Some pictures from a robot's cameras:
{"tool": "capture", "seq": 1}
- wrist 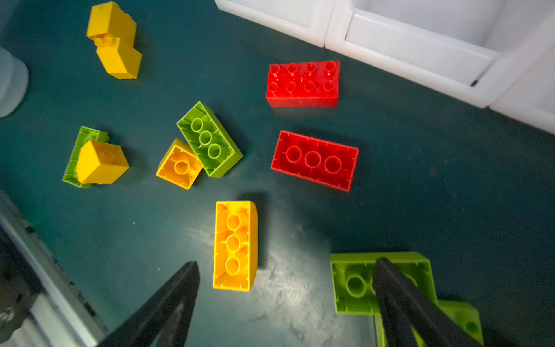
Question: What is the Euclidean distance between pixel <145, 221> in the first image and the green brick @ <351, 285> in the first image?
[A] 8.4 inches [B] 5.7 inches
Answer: [A]

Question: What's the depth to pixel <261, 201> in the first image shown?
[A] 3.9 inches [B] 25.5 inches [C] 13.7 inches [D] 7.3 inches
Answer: [D]

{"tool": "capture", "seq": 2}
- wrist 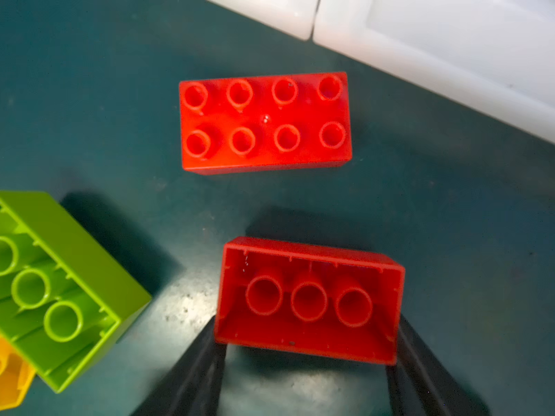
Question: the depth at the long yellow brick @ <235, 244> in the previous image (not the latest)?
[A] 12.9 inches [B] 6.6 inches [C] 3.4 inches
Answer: [B]

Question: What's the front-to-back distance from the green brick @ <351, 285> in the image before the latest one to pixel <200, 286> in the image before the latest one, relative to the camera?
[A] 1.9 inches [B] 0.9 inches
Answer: [A]

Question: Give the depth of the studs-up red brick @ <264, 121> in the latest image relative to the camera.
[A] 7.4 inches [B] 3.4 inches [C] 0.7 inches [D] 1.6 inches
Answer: [B]

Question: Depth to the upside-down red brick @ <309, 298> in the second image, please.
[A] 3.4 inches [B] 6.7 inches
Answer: [A]

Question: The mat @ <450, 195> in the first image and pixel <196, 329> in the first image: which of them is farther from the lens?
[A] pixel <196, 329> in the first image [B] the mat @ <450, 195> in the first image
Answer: [A]

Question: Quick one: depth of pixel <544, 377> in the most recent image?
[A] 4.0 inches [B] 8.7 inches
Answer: [A]

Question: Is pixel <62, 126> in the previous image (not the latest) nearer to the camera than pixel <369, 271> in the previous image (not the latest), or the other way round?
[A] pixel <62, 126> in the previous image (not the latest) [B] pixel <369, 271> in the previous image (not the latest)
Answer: [B]

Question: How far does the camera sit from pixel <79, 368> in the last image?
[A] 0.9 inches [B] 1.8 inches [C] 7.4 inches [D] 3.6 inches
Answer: [D]

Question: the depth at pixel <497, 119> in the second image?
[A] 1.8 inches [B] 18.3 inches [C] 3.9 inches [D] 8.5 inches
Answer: [C]

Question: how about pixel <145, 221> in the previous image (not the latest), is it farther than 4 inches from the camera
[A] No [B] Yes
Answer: [B]

